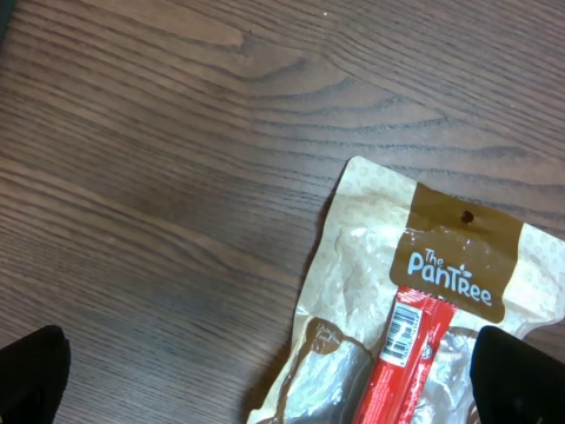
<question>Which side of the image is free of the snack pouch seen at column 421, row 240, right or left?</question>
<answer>left</answer>
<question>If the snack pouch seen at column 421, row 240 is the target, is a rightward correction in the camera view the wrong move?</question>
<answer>no</answer>
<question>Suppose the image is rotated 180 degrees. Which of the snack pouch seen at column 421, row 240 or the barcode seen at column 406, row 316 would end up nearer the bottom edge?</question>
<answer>the snack pouch</answer>
